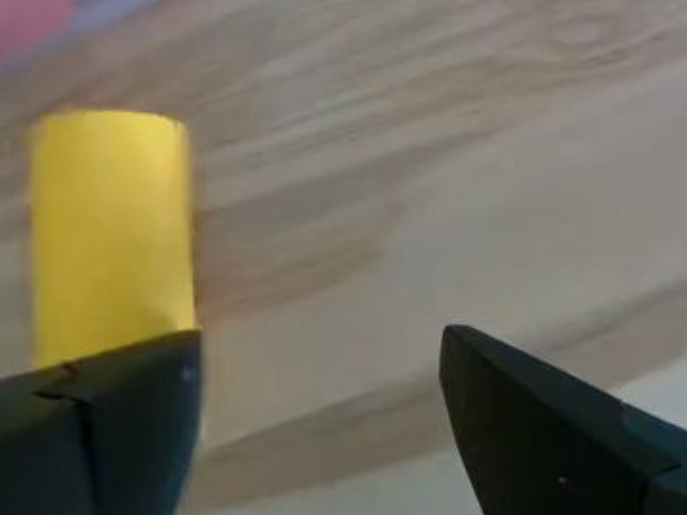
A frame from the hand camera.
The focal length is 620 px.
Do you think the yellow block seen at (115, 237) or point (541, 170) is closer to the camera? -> yellow block seen at (115, 237)
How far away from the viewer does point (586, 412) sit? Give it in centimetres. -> 7.6
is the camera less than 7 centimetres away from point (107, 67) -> no
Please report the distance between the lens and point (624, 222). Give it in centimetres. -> 14.2
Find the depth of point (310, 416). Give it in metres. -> 0.132
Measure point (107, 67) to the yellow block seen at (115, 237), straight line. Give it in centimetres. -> 4.5
